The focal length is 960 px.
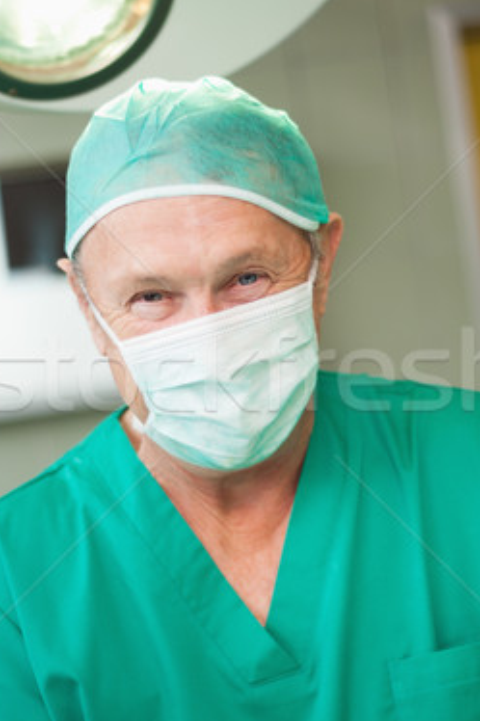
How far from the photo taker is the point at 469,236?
1.90 metres

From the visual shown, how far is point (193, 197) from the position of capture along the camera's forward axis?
865 mm

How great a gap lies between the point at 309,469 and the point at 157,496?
0.53ft

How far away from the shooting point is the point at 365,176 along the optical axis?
1891mm

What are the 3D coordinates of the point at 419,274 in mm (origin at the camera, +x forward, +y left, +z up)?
(1933, -361, 172)

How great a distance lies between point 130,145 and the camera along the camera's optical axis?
89cm

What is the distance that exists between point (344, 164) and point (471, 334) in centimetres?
42

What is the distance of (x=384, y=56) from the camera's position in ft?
6.26

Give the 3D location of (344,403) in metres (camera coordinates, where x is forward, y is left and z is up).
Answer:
(1.07, -0.12, -0.05)

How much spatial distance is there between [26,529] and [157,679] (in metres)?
0.19

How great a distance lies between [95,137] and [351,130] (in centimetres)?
106

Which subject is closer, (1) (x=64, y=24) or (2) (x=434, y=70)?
(1) (x=64, y=24)

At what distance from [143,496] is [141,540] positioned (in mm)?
45

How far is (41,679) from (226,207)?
450 millimetres

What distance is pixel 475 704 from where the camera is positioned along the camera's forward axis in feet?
2.89

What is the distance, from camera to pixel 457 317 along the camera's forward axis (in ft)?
6.25

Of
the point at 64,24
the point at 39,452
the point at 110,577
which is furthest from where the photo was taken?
the point at 39,452

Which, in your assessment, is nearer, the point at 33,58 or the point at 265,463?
the point at 33,58

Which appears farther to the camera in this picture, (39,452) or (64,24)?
(39,452)

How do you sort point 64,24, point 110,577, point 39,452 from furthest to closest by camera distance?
point 39,452, point 110,577, point 64,24

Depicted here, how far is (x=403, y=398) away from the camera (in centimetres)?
107

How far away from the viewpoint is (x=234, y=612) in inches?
35.7

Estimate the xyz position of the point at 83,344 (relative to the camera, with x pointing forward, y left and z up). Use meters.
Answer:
(1.81, 0.29, 0.03)
